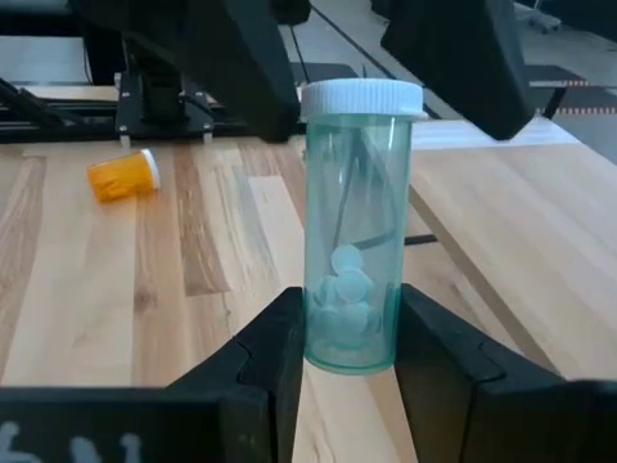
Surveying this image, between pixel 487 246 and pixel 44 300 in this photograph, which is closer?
pixel 487 246

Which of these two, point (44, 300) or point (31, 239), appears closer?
point (44, 300)

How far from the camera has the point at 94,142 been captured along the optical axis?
21.48 inches

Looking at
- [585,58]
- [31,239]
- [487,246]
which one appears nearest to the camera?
[487,246]

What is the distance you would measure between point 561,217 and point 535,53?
15.445ft

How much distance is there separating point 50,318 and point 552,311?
357 millimetres

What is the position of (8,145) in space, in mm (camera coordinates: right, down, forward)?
(-376, -107, 513)

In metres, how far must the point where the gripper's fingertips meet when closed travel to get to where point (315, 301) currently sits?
0.013

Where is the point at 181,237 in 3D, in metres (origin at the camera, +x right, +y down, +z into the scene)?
(-0.130, 0.006, 0.427)

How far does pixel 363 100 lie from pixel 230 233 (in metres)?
0.366

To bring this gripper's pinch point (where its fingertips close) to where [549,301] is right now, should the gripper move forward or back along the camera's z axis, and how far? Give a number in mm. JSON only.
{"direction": "forward", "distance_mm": 105}

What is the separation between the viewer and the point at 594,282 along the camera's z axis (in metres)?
0.230

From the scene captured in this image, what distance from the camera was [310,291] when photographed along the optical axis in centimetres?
10.0

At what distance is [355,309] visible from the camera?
9.5 cm

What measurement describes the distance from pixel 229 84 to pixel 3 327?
0.337 meters

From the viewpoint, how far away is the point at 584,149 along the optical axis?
35.7cm

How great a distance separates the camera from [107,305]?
1.154 ft

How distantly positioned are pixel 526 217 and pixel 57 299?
0.369 meters

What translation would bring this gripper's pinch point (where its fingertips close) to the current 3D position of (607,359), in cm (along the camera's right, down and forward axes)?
(12.7, 3.9, 8.1)

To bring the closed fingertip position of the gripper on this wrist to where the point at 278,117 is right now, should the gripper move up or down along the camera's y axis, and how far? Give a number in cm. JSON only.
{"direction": "up", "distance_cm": 4.3}

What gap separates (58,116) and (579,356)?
0.593 meters

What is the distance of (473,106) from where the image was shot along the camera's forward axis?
0.123 meters

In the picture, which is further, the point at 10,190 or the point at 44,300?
the point at 10,190

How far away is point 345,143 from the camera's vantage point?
92 mm

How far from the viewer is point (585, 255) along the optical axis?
247 millimetres

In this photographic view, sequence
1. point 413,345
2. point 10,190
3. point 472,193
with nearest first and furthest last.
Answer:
point 413,345
point 472,193
point 10,190

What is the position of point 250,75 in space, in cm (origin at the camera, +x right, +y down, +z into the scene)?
(-1.2, -3.3, 8.9)
